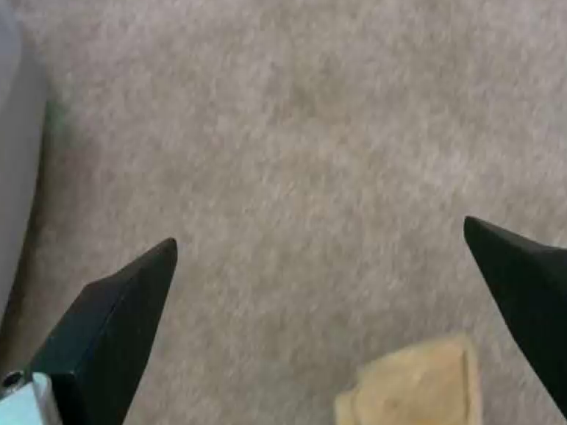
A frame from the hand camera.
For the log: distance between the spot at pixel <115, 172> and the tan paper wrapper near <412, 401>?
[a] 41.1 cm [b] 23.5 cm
[b] 23.5 cm
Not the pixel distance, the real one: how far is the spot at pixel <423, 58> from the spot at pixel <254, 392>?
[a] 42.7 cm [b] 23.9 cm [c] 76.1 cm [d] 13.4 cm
[b] 23.9 cm
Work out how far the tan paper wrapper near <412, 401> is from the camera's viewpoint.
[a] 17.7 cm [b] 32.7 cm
[a] 17.7 cm
